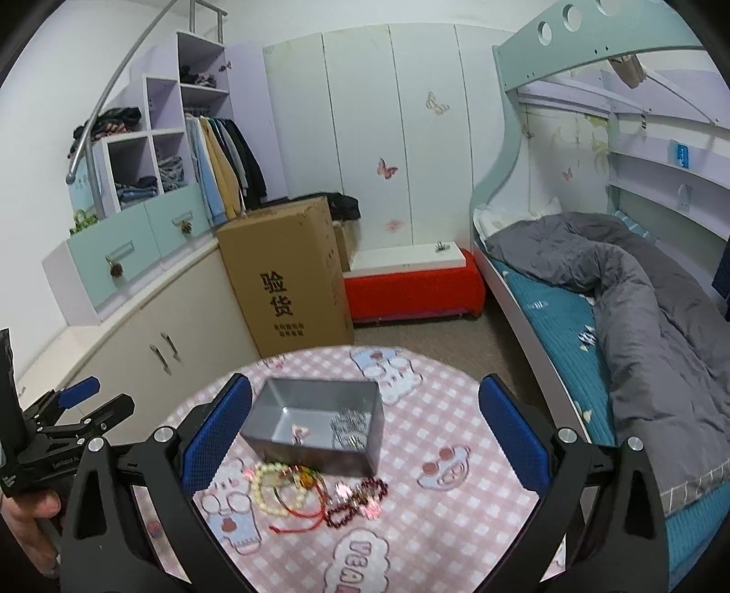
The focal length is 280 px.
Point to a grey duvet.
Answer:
(639,297)

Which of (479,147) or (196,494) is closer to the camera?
(196,494)

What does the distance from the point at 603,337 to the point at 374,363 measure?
0.717m

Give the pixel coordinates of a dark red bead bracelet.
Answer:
(360, 499)

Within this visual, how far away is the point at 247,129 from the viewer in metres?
1.368

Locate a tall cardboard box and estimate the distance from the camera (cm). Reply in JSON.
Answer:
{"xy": [292, 278], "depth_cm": 114.0}

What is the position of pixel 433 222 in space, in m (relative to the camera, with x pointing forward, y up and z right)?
(1.675, 0.463, 0.433)

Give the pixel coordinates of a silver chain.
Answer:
(348, 431)

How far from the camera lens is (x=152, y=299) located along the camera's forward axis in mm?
740

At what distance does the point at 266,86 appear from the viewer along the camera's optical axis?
124.6cm

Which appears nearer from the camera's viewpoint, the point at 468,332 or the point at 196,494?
the point at 196,494

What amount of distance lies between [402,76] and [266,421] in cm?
172.3

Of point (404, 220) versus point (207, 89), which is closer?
point (207, 89)

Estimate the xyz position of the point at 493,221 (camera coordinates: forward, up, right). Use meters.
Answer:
(1.476, 0.444, 0.752)

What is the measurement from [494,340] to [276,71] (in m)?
2.043

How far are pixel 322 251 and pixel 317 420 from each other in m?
0.877

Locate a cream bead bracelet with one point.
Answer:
(267,491)

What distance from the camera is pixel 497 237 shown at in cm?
133.1

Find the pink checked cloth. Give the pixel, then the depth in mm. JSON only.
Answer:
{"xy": [437, 507], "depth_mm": 219}

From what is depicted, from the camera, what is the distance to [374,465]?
0.855 feet

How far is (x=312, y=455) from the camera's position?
25.0 centimetres

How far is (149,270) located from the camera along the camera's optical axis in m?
0.823

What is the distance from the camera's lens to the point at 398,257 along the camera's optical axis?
1604mm
